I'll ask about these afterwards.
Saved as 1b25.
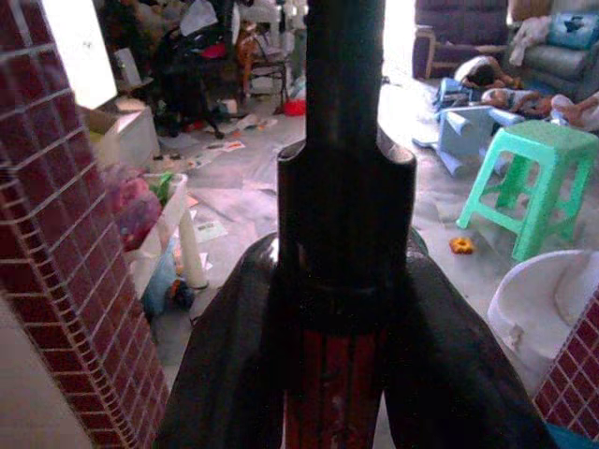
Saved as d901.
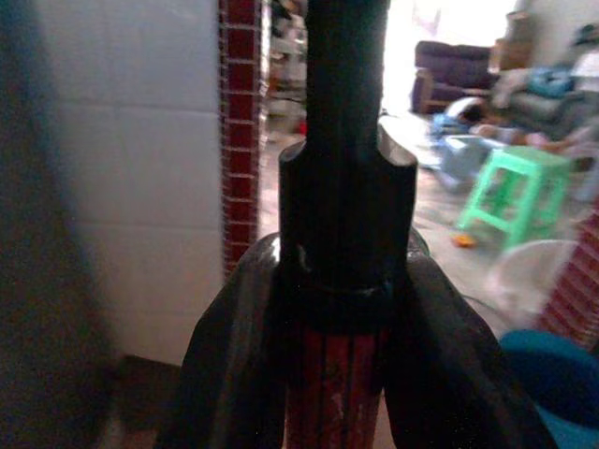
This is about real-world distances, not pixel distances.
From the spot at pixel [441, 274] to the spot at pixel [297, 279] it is 25 millimeters.
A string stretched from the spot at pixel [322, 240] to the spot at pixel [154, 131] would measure 699 millimeters.
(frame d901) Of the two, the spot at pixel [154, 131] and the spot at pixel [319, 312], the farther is the spot at pixel [154, 131].
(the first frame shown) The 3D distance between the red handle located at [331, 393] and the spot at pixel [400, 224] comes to 36 millimeters.
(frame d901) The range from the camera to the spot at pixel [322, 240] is 62 millimeters.
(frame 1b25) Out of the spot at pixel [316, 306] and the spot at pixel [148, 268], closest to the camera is the spot at pixel [316, 306].
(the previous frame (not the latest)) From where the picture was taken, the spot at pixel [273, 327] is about 65 millimeters away.
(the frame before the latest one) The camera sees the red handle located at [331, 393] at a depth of 74 millimeters.
